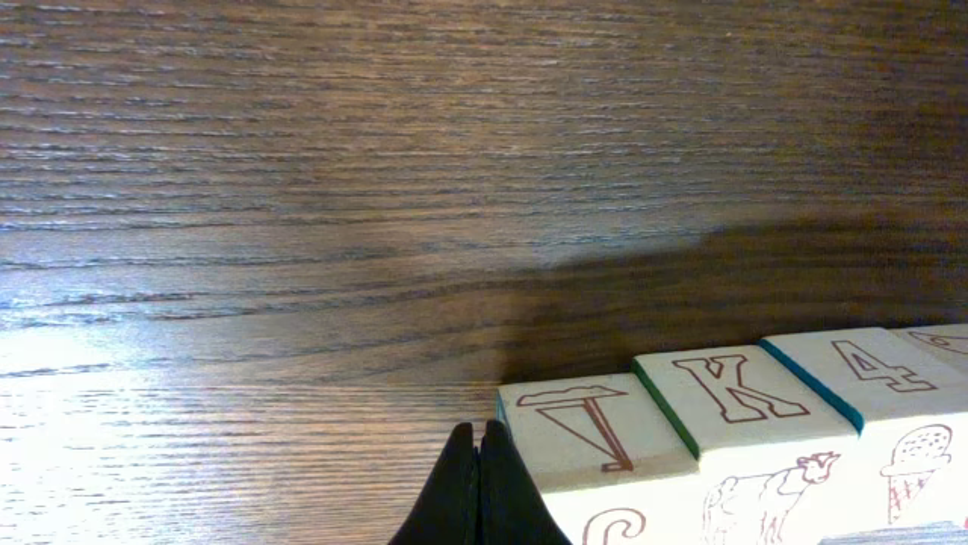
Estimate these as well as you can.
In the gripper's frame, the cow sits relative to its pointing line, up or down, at 0.4 centimetres down.
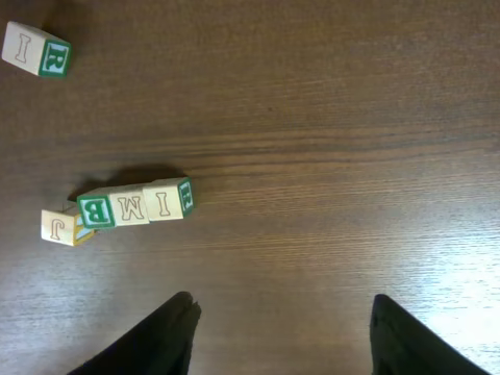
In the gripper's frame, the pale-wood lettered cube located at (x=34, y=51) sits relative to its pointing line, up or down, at 5.9 centimetres up.
